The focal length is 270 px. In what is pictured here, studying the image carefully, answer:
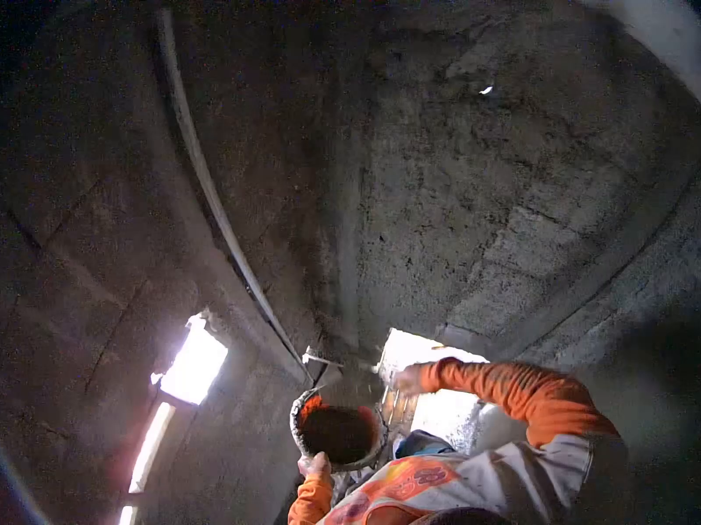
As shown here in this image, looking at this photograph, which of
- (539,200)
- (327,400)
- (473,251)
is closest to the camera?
(539,200)

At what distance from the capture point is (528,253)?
585mm

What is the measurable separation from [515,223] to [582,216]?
175 millimetres

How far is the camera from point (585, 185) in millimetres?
389

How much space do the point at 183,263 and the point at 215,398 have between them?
48.2 centimetres

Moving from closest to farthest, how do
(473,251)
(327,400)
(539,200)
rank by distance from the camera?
(539,200)
(473,251)
(327,400)

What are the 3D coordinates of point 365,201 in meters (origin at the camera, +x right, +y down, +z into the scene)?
(0.038, -0.159, 0.684)

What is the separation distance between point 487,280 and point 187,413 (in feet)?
3.112

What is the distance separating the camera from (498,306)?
0.787m

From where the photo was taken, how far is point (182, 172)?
0.384 m

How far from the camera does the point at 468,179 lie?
50.8 centimetres

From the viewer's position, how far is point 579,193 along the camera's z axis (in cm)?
40.7

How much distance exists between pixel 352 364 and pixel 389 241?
1040mm

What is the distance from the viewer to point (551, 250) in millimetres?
543

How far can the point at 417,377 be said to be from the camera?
48.8 cm

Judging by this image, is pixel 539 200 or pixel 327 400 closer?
pixel 539 200

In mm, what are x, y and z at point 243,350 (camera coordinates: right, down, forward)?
(-352, 280, 793)

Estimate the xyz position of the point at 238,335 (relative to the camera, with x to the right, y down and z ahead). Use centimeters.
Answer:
(-33.9, 21.3, 73.5)

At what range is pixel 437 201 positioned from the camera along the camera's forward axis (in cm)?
59.0

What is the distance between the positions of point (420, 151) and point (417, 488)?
575mm

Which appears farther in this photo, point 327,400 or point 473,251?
point 327,400

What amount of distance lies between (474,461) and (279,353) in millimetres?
967
